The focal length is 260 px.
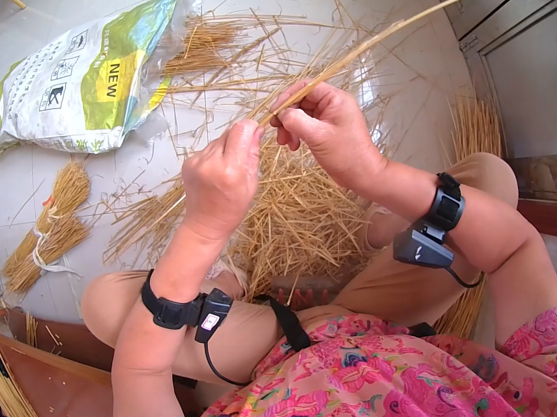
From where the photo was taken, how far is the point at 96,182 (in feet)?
2.252

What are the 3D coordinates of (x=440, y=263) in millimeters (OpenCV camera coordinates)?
(174, 57, 235)

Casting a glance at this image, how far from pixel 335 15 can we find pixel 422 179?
71.0cm

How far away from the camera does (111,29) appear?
0.534m

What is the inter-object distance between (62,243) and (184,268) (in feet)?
2.329

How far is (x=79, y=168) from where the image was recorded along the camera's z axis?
63.6 cm

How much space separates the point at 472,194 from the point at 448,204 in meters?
0.039

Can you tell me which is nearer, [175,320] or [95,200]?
[175,320]

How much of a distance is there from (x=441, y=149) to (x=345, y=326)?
616 millimetres

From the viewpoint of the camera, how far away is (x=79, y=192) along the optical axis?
2.102 feet

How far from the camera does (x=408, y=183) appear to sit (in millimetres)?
225

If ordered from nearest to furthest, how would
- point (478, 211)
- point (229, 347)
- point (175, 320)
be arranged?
point (478, 211) → point (175, 320) → point (229, 347)

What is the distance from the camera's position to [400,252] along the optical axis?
236mm

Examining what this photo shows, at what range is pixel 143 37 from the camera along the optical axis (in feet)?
1.738

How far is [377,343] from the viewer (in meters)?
0.258

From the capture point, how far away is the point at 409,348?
224mm

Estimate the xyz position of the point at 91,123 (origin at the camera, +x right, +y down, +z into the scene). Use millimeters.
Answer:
(-529, -249, 578)

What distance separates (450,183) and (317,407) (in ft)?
0.809

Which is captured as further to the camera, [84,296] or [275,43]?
[275,43]

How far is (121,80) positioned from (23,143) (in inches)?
24.52

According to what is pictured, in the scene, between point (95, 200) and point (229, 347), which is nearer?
point (229, 347)

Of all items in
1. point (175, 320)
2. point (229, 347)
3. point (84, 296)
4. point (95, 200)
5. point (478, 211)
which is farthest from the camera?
point (95, 200)

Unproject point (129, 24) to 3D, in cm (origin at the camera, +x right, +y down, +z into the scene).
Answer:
(-41.5, -54.6, 52.7)
